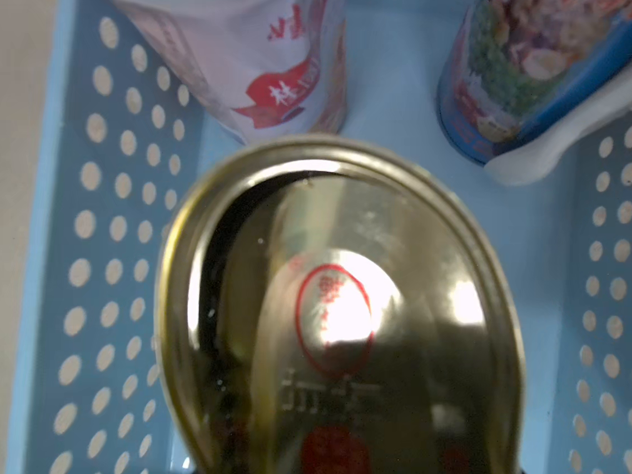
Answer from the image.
The vector from point (x=48, y=146) to the slim cans seen at (x=271, y=39) has a length of 76 millimeters.
Of point (x=303, y=9) and point (x=48, y=146), the one nearer the lens is point (x=303, y=9).
The camera is separated from the slim cans seen at (x=271, y=39) by 100 millimeters.
In this image, the depth of point (x=61, y=383) is roughly 131 millimeters.
From the viewpoint of this photo, point (x=294, y=45) is 106 millimeters away.
With point (x=543, y=60) set to zero depth, point (x=70, y=119) sits at 26 millimeters.
The direct distance between point (x=61, y=383) and point (x=294, y=45) works out to 123 millimeters.
